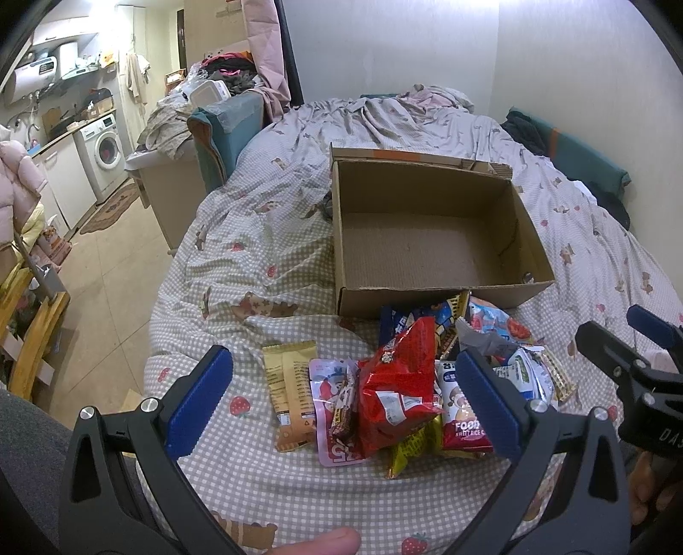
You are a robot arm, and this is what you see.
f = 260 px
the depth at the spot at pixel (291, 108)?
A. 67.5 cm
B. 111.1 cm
B. 111.1 cm
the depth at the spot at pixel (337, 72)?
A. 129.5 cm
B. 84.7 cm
A. 129.5 cm
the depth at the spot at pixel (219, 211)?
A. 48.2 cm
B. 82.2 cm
A. 48.2 cm
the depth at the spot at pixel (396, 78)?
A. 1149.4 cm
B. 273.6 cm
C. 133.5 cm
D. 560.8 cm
C. 133.5 cm
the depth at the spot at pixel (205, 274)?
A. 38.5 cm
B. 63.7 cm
A. 38.5 cm
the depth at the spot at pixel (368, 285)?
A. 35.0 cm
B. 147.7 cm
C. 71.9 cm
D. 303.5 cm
A. 35.0 cm
